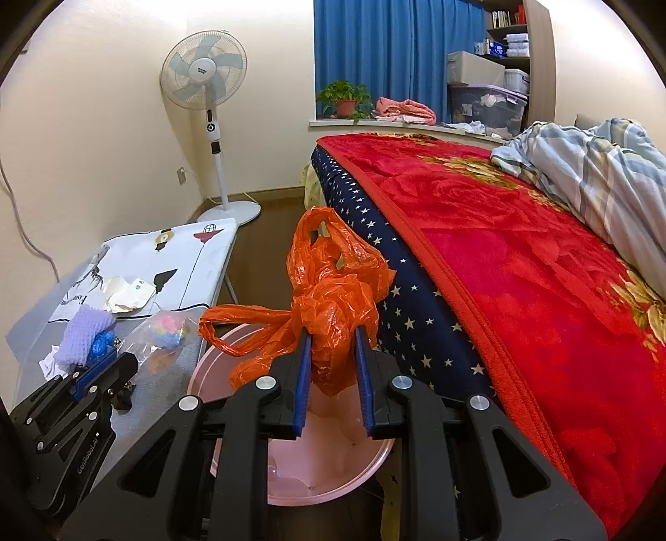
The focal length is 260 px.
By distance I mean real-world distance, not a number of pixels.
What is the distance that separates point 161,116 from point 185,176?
40.2 centimetres

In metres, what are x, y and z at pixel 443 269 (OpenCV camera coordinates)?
(0.100, -0.004, 0.215)

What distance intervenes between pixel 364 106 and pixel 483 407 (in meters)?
1.980

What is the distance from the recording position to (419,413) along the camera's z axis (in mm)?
62

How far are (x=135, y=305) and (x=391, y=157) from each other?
62.9 centimetres

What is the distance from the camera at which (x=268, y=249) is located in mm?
1161

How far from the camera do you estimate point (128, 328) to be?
1.026 ft

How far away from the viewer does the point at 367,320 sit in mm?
126

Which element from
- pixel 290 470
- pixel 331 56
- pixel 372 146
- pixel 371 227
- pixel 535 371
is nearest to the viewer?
pixel 535 371

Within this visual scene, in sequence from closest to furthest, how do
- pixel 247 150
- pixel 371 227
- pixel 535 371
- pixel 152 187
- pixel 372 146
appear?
pixel 535 371 → pixel 371 227 → pixel 372 146 → pixel 152 187 → pixel 247 150

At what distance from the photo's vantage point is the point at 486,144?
1528mm

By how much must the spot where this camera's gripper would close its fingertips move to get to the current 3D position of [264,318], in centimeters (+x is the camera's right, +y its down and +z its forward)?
(-4.2, -0.9, 2.2)

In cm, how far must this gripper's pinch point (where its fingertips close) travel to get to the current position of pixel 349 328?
1.6

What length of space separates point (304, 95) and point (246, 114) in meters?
0.362

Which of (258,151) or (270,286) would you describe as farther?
(258,151)

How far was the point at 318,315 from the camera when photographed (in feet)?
0.386

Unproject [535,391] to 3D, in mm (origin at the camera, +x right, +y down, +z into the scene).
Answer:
(126, 74, 108)

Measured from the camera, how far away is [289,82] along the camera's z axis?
45.85 inches

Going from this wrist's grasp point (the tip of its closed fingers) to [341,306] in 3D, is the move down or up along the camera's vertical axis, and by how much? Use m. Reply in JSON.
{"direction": "up", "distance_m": 0.020}

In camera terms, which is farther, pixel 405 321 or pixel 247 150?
pixel 247 150

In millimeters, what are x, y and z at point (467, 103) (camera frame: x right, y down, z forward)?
(1159, -1455, 1608)

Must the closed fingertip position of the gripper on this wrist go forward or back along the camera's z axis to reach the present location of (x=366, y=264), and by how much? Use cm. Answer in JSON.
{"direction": "forward", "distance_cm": 2.2}

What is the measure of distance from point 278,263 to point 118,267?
2.254 ft

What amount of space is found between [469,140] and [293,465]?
80.84 inches

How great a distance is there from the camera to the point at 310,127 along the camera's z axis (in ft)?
4.487

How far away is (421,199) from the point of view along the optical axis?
1.093 feet

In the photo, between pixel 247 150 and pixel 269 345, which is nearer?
pixel 269 345
